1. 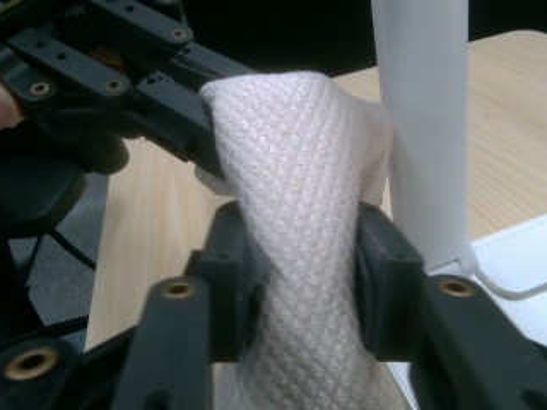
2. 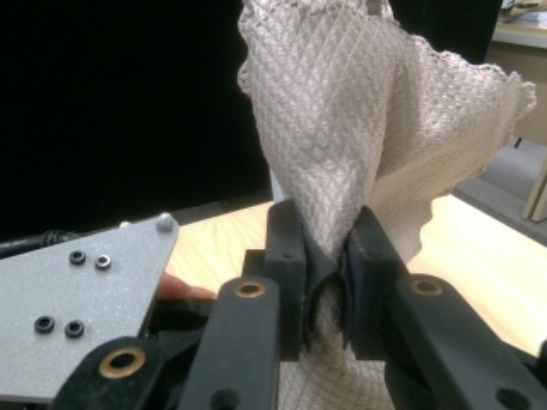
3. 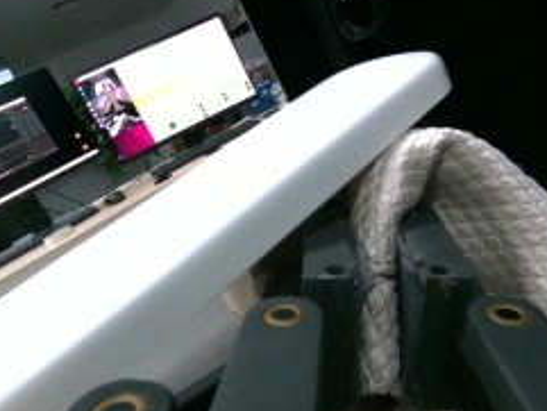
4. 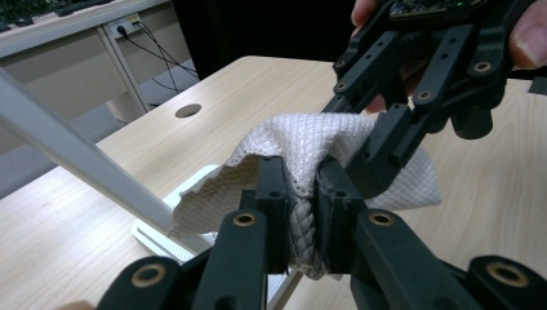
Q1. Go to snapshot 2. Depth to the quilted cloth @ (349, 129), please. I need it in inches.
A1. 3.3in.

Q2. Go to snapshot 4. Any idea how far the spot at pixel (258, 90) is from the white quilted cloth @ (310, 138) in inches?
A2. 17.3in.

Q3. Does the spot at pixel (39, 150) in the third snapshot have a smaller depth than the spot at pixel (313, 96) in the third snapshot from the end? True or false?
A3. False.

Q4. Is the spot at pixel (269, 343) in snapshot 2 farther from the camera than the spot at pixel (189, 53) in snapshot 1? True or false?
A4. False.

